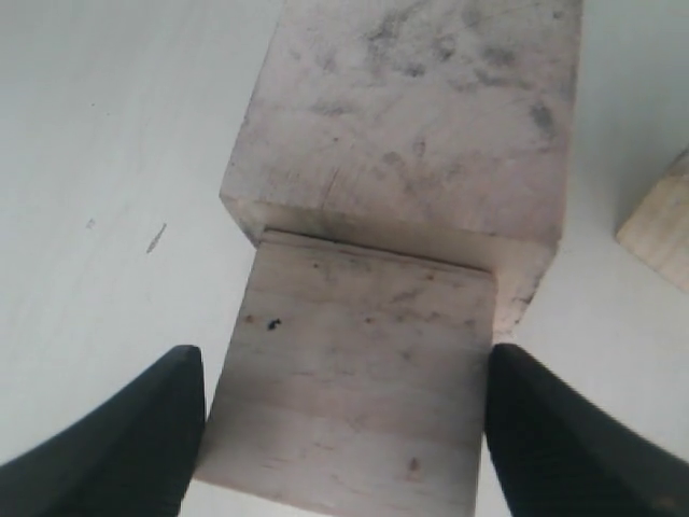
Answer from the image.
Horizontal side of the fingertips where the largest cube at (420, 117) appears: right
Sliding the largest cube at (420, 117) over to the second-largest cube at (355, 399) would move it in the image in this vertical direction: down.
